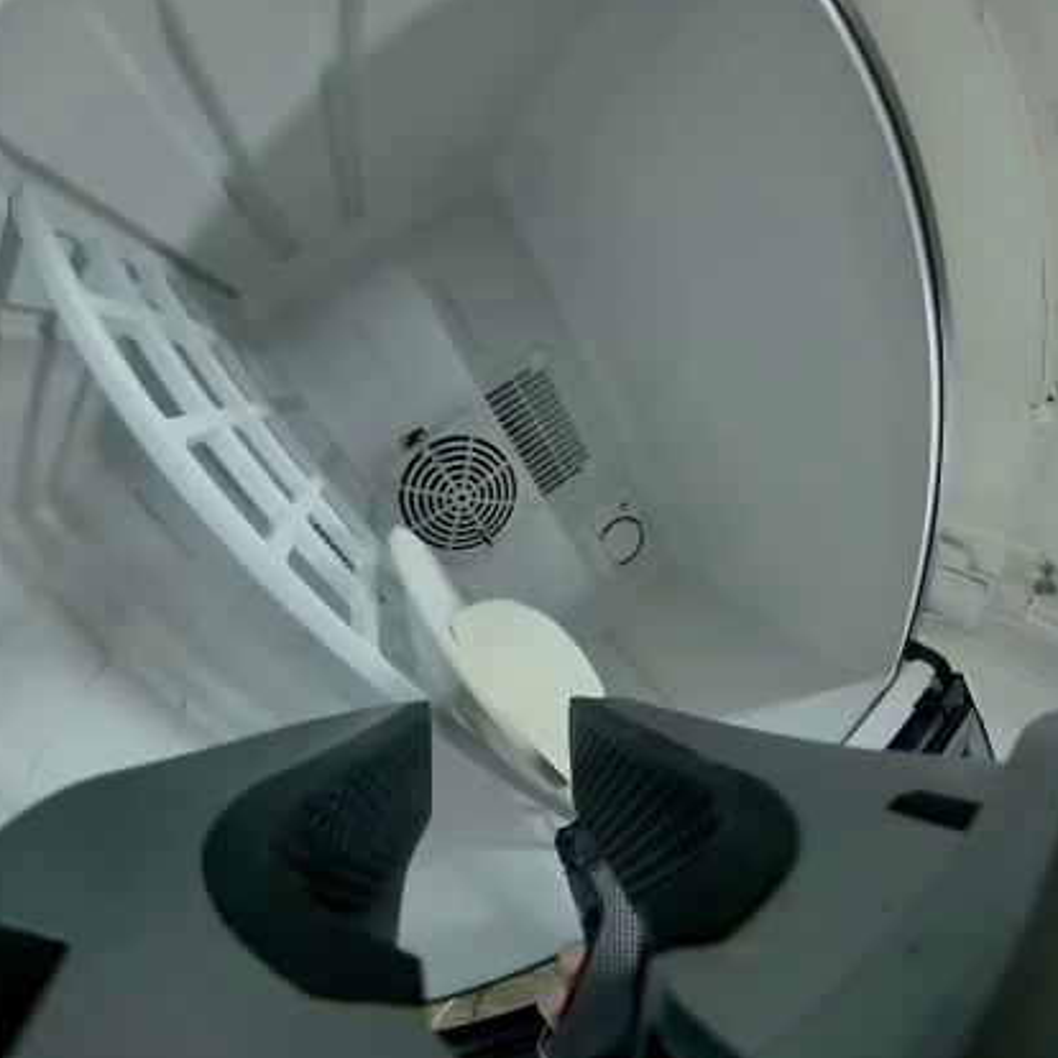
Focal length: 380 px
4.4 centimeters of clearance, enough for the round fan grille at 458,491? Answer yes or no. No
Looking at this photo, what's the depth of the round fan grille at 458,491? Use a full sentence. The camera sees the round fan grille at 458,491 at a depth of 24.4 centimeters.
